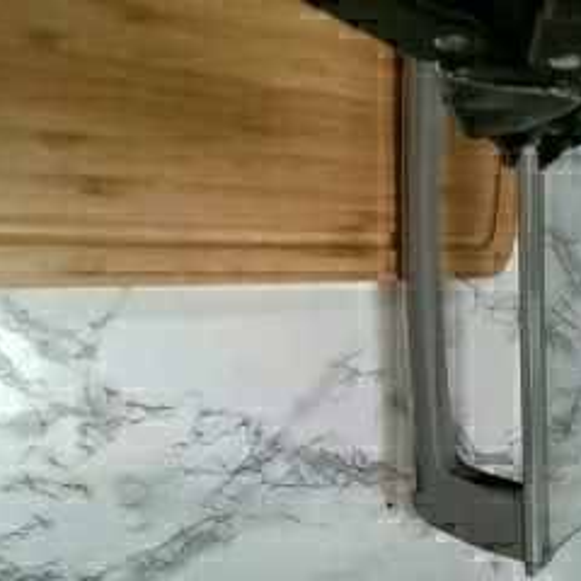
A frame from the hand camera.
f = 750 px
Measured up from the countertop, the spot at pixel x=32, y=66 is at 16 millimeters.
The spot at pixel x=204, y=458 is 0 millimeters above the countertop.
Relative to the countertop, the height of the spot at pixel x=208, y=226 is 18 millimeters.
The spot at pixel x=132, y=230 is 16 millimeters above the countertop.
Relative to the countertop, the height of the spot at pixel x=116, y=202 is 17 millimeters.
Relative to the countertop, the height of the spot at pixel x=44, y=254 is 15 millimeters.
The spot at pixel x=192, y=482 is 0 millimeters above the countertop.
